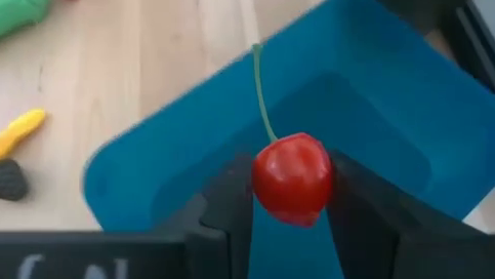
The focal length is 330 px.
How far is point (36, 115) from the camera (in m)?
0.23
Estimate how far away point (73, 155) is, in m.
0.23
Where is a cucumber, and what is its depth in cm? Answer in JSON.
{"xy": [12, 6], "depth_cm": 25.3}
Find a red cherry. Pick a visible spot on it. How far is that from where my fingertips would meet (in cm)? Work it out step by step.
Where the fingertips would meet: pixel (282, 171), depth: about 10.9 cm
Red cherry: pixel (293, 170), depth: about 9.4 cm
Ahead = object depth - fingertip depth = 9.4 - 10.9 = -1.5 cm
Right of the fingertips: about 0.2 cm
Down from the fingertips: about -0.3 cm
Distance = sqrt(ahead^2 + right^2 + down^2) = sqrt((-1.5)^2 + 0.2^2 + (-0.3)^2) = 1.5 cm
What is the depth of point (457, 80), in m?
0.18
